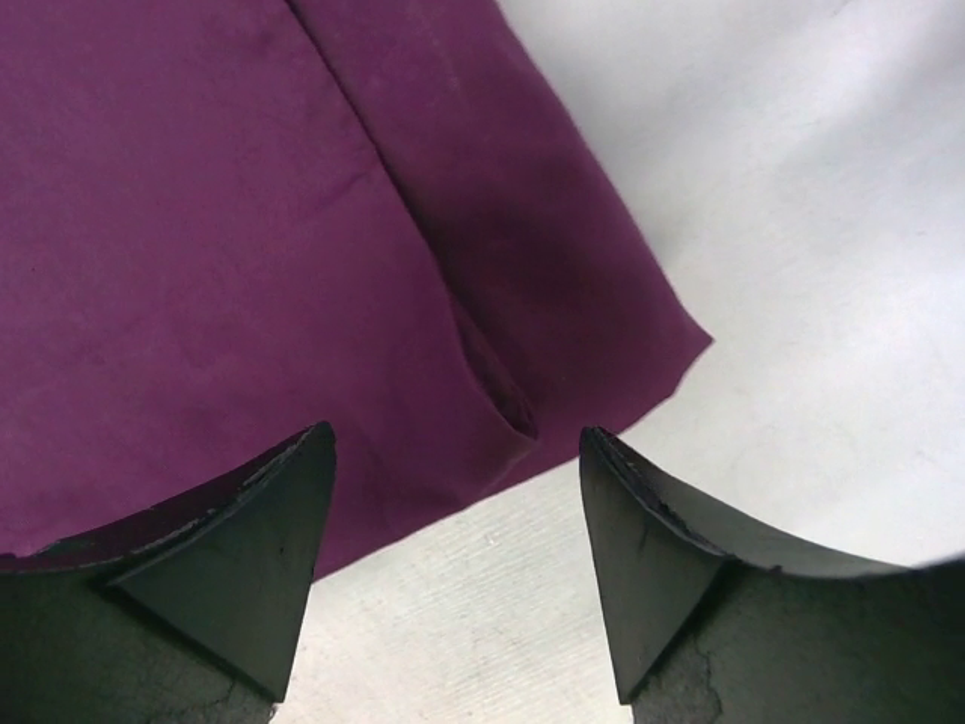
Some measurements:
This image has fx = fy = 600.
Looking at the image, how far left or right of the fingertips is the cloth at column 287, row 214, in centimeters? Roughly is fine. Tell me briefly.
Maybe 5 cm to the left.
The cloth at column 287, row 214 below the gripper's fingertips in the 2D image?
No.
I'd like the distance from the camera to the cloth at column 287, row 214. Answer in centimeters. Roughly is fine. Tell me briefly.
Around 18 cm.
